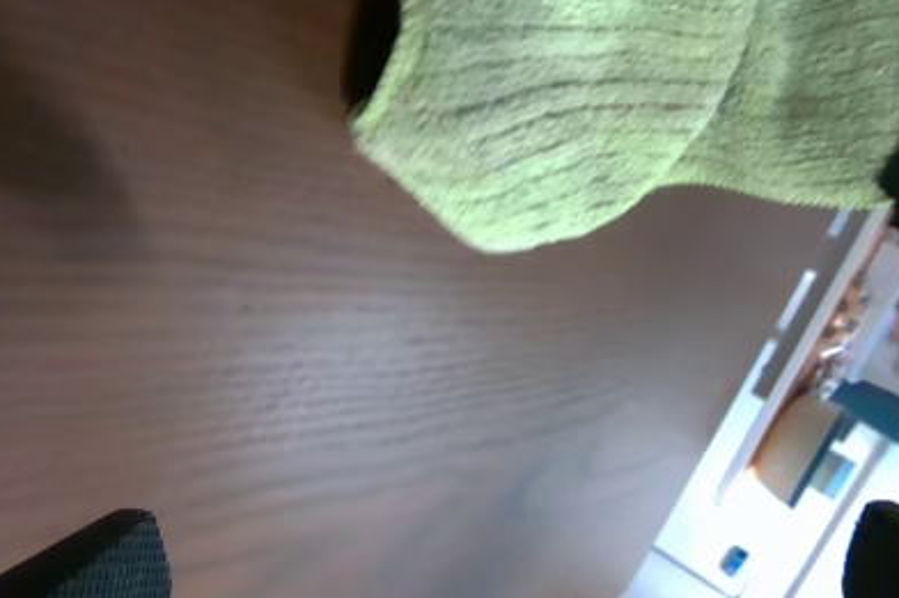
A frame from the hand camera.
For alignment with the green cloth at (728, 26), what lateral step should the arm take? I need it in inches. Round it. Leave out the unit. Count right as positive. 3
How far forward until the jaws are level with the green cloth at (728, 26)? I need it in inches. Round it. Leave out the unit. 6
